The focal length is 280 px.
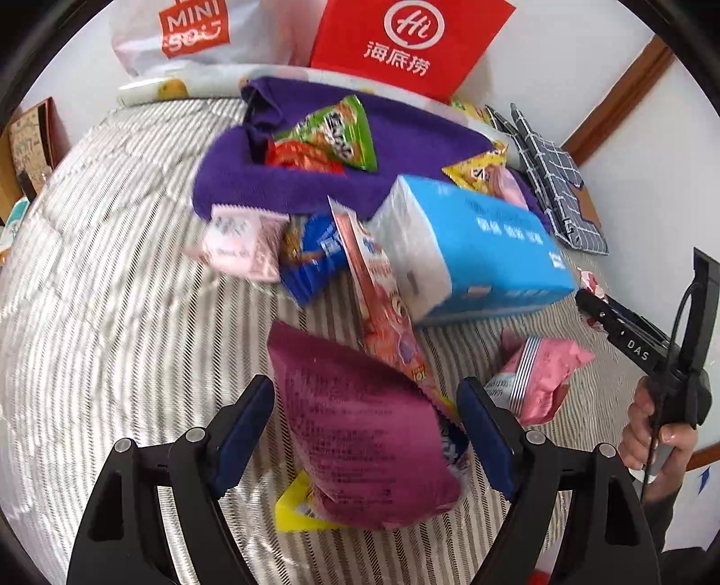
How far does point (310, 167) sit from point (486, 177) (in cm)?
20.7

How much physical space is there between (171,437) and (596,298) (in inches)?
12.81

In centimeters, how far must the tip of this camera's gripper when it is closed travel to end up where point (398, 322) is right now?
3.3

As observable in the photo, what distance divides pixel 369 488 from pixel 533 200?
1.149ft

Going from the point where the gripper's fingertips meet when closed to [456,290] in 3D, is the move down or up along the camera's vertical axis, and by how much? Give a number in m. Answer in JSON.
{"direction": "up", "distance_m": 0.042}

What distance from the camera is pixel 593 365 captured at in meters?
0.24

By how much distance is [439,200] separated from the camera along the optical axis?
0.500 ft

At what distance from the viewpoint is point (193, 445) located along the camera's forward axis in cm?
6.1

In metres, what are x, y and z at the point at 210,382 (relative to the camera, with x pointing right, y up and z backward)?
(-0.077, -0.038, -0.118)

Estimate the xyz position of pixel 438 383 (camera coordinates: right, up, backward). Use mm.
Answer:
(45, -47, -162)

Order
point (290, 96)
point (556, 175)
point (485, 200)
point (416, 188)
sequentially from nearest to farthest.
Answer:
point (416, 188)
point (485, 200)
point (290, 96)
point (556, 175)

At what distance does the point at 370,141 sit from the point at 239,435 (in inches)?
9.14

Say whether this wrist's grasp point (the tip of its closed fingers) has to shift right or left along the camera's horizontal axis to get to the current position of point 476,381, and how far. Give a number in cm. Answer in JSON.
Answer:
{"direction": "right", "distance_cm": 4.5}

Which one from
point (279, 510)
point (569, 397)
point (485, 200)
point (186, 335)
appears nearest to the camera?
point (279, 510)

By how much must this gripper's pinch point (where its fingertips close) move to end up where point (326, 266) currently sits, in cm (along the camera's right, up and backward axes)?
(-2.2, 5.8, -2.4)

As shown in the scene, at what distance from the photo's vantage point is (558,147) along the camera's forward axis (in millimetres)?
454

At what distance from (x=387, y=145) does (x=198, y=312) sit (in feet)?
0.86

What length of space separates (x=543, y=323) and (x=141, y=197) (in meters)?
0.37

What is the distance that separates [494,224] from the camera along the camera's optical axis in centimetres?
16.2

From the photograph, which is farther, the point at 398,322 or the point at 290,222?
the point at 290,222

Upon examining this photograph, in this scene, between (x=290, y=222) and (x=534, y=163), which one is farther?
(x=534, y=163)

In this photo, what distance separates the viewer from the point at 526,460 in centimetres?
6.1

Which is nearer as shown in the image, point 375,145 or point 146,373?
point 146,373

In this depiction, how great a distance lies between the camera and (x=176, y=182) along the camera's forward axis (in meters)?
0.17

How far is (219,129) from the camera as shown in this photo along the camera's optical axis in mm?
209

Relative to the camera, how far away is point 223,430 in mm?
71

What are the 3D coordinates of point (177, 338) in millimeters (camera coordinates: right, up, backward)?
(-100, -17, -121)
